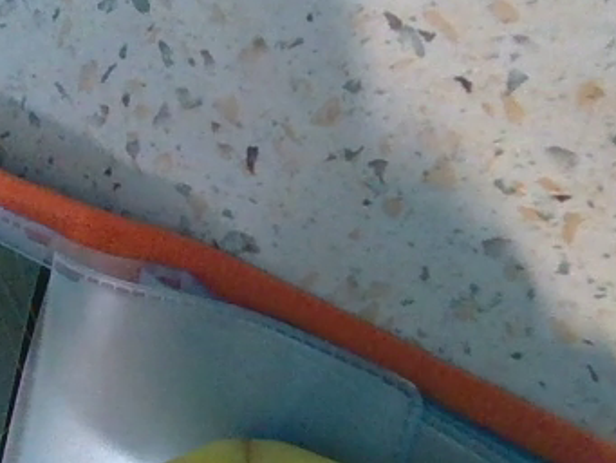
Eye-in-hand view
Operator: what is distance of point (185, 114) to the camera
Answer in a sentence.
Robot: It's roughly 3.9 in from the lens.
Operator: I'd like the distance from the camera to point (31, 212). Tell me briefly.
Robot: About 4.0 in from the camera.
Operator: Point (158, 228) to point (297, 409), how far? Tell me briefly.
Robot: Straight line: 1.3 in.
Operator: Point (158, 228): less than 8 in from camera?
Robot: Yes.
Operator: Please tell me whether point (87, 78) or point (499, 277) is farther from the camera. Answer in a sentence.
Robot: It would be point (87, 78).
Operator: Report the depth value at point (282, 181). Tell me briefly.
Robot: Looks like 3.7 in.
